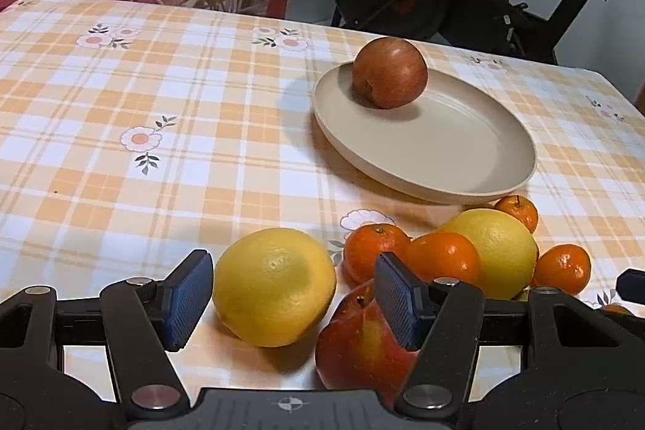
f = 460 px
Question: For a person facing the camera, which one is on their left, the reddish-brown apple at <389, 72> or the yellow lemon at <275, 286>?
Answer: The reddish-brown apple

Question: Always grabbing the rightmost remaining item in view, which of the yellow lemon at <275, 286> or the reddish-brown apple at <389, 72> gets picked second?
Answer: The yellow lemon

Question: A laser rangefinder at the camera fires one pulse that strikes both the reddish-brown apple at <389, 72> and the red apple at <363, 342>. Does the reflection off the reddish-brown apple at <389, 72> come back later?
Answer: Yes

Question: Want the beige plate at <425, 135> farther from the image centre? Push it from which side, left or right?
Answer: Left

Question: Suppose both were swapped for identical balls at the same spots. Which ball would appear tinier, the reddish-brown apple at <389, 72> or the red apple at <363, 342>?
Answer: The reddish-brown apple

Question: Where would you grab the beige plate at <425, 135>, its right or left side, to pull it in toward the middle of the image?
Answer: Left

